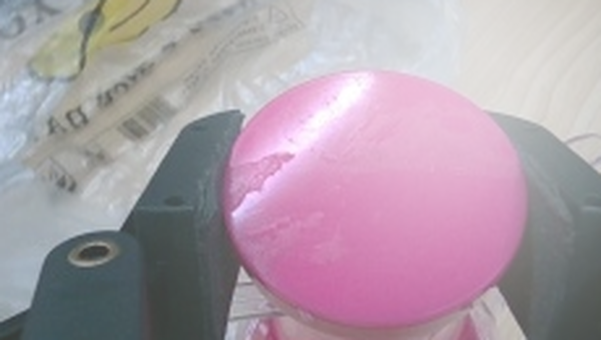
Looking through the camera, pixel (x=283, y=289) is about 79 mm away.
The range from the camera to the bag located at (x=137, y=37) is 378 mm.
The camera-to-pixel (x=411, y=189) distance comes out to 84 mm.
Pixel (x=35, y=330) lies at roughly 61 mm from the camera.
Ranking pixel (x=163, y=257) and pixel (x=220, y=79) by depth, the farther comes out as pixel (x=220, y=79).
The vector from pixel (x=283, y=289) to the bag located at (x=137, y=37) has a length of 334 mm.
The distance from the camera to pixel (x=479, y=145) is 89 mm.
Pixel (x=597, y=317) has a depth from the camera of 80 mm.
